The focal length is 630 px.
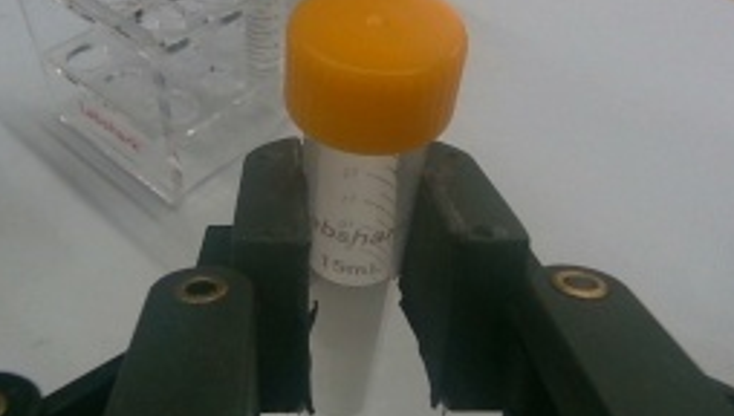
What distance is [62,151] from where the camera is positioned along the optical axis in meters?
0.249

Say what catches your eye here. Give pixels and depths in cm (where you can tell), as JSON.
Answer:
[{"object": "orange-capped tube", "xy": [362, 157], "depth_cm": 7.2}, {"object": "clear rack", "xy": [134, 13]}]

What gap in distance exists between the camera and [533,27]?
13.54 inches

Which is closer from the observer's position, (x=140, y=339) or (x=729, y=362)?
(x=140, y=339)

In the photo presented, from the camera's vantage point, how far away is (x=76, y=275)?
210 millimetres

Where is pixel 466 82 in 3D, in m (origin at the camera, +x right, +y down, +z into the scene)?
(0.047, -0.060, 0.306)

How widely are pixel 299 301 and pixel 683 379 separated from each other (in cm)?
4.1

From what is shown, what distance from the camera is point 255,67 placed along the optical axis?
0.241m

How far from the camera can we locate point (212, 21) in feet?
0.668

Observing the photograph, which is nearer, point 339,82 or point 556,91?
point 339,82

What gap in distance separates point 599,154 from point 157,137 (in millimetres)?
185

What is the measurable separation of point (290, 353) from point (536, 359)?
0.029 m

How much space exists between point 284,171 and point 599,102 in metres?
0.251

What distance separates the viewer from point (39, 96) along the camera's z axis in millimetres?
269

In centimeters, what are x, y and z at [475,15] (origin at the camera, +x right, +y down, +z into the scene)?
(5.8, -10.4, 34.6)

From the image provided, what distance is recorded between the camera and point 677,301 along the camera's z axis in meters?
0.232

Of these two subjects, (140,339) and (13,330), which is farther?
(13,330)

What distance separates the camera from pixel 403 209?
0.084m
